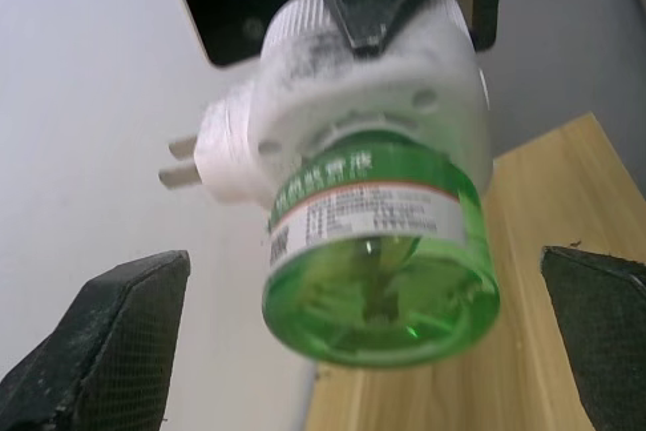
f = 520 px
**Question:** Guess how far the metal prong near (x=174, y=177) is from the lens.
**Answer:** The metal prong near (x=174, y=177) has a depth from the camera of 0.142 m.

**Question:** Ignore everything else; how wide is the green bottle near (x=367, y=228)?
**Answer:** For the green bottle near (x=367, y=228), the width is 0.039 m.

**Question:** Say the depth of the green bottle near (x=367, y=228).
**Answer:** The image puts the green bottle near (x=367, y=228) at a depth of 0.084 m.

